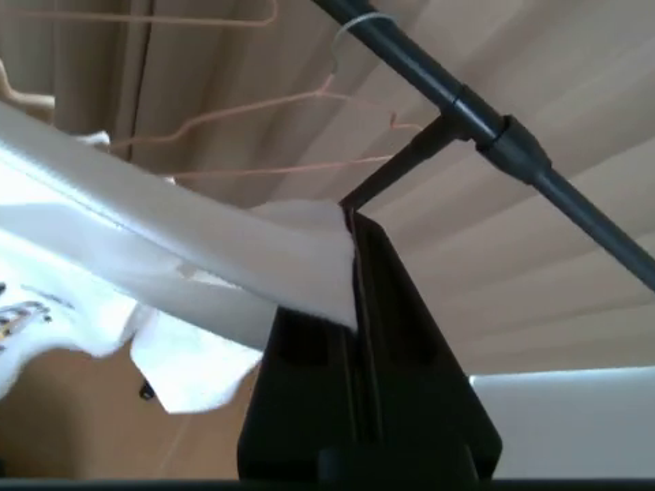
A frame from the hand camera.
**For my depth test, please say which of the point at (527, 220) and the point at (524, 461) is the farther object.**
the point at (524, 461)

**For my depth test, please say which of the point at (8, 411) and the point at (216, 464) is the farther object.**
the point at (216, 464)

**For my depth test, please say which of the point at (572, 117) and the point at (182, 100) is the farther object.**
the point at (182, 100)

**Looking at this photo, what's the depth of the point at (524, 34), in cm? Spell it out.**
sixty-four centimetres

